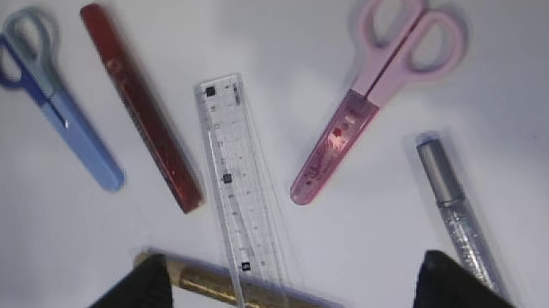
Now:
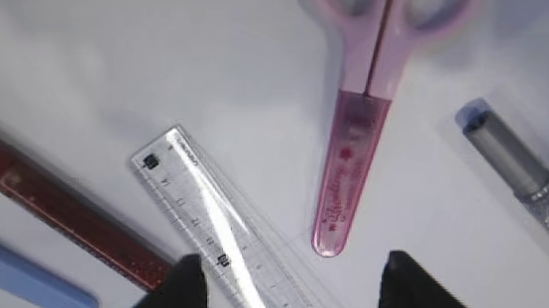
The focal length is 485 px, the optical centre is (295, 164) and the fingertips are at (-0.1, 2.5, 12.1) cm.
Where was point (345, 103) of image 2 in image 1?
[350, 98]
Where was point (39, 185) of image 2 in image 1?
[130, 77]
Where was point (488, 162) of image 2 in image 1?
[425, 172]
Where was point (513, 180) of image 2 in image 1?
[437, 189]
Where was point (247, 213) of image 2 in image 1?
[256, 152]
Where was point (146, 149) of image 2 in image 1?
[211, 81]
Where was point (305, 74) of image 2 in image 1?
[332, 71]
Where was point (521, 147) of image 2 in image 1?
[449, 169]
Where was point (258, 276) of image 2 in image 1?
[244, 199]
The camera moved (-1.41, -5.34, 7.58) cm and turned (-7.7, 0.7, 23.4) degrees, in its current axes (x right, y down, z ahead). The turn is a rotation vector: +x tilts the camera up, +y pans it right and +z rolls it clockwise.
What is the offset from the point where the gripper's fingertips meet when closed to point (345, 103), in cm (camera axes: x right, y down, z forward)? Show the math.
Same point in image 1: (350, 98)
Lens distortion: small
With the camera's turn undone = (350, 98) rotated by (7.7, -0.7, -23.4) degrees = (301, 16)
Parallax in y = 16 - 103 = -87 px
Pixels from centre = 16 - 164 = -148 px
Depth = (focal length · move down - pixels from centre · move ahead) / parallax = (485 · (-5.34) - (-148) · 7.58) / (-87) = (-2589.9 - (-1121.84)) / (-87) = -1468.06 / (-87) = 16.9 cm
Right of the camera = (x - centre x) · depth / focal length = (345 - 295) · 16.9 / 485 = 1.7 cm
Down from the camera = (y - centre y) · depth / focal length = (103 - 164) · 16.9 / 485 = -2.1 cm
From the fingertips = (right, down, depth) - fingertips = (1.7, -2.1, 16.9) - (-0.1, 2.5, 12.1) = (1.8, -4.6, 4.8) cm
Between the fingers? no
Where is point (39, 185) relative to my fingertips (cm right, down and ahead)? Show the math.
Same point in image 1: (130, 77)
Lens distortion: small
With the camera's turn undone = (130, 77) rotated by (7.7, -0.7, -23.4) degrees = (85, 86)
Parallax in y = 86 - 185 = -99 px
Pixels from centre = 86 - 164 = -78 px
Depth = (focal length · move down - pixels from centre · move ahead) / parallax = (485 · (-5.34) - (-78) · 7.58) / (-99) = (-2589.9 - (-591.24)) / (-99) = -1998.66 / (-99) = 20.2 cm
Right of the camera = (x - centre x) · depth / focal length = (39 - 295) · 20.2 / 485 = -10.7 cm
Down from the camera = (y - centre y) · depth / focal length = (185 - 164) · 20.2 / 485 = 0.9 cm
From the fingertips = (right, down, depth) - fingertips = (-10.7, 0.9, 20.2) - (-0.1, 2.5, 12.1) = (-10.6, -1.6, 8.1) cm
Between the fingers? no
